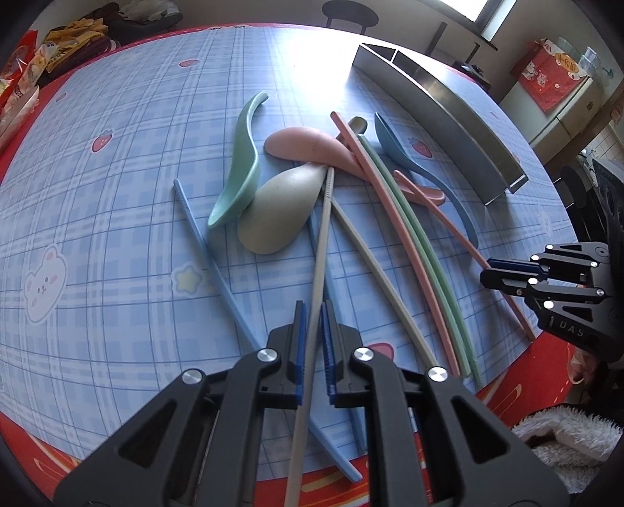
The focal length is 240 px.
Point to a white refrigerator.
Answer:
[573, 112]

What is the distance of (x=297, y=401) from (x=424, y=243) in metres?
0.136

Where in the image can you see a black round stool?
[350, 11]

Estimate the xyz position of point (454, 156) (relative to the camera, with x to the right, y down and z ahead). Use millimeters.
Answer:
(161, -106, 222)

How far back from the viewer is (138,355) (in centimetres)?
10.1

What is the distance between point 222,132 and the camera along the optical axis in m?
0.172

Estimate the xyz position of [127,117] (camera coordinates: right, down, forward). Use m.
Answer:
(-0.188, -0.136, 0.162)

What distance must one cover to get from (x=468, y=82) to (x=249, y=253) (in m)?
0.746

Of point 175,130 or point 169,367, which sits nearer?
point 169,367

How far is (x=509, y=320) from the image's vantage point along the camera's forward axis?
0.533 feet

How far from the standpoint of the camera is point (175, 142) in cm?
15.9

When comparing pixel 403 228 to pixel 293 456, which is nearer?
pixel 293 456

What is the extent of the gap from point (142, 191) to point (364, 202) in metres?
0.164

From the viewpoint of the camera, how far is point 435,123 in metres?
0.220

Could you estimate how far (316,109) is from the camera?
8.16 inches

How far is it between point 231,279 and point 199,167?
8.8 cm

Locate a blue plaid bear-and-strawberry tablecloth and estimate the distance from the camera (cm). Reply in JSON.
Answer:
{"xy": [117, 163], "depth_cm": 14.1}

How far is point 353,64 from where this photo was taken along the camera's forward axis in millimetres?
277

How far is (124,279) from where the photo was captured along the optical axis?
0.114 metres

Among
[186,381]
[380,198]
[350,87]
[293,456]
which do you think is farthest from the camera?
[350,87]
